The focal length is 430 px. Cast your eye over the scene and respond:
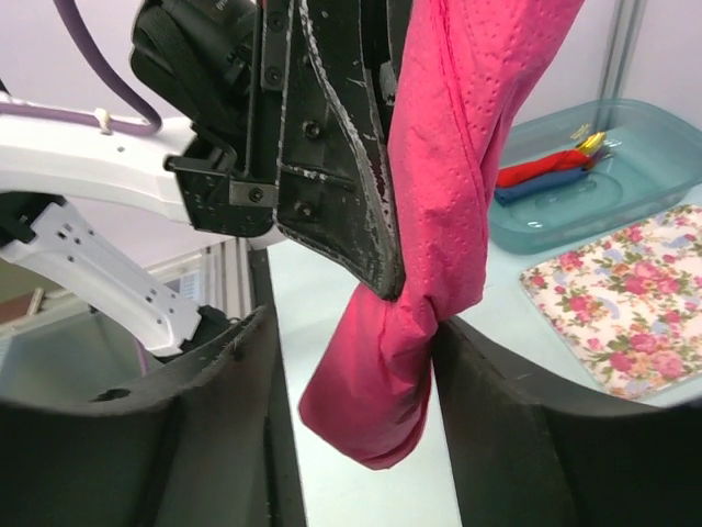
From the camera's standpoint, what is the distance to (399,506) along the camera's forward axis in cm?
46.7

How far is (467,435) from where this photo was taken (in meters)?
0.10

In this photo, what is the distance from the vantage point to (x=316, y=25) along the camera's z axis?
13.2 centimetres

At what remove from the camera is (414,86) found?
0.09 m

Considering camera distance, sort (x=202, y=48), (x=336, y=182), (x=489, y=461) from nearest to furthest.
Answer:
(x=489, y=461) < (x=336, y=182) < (x=202, y=48)

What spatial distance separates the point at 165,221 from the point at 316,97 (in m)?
0.72

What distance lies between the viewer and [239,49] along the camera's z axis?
0.22m

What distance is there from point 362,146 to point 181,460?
89mm

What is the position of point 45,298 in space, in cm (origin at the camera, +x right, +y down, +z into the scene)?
(-61.7, 6.3, 84.3)

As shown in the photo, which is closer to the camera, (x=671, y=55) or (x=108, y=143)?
(x=108, y=143)

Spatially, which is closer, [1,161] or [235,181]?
[235,181]

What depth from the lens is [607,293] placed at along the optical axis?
574 mm

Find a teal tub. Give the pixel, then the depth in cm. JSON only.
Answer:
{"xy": [657, 206], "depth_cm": 62.4}

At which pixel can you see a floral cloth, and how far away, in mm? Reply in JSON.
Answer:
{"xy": [620, 298], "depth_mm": 565}

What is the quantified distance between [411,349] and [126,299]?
41.0 centimetres

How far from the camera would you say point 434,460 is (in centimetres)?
49.0

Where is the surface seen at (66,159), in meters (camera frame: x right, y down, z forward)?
(-0.199, -0.073, 0.292)

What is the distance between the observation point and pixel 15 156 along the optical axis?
11.59 inches

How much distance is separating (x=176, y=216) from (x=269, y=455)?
36.5 centimetres
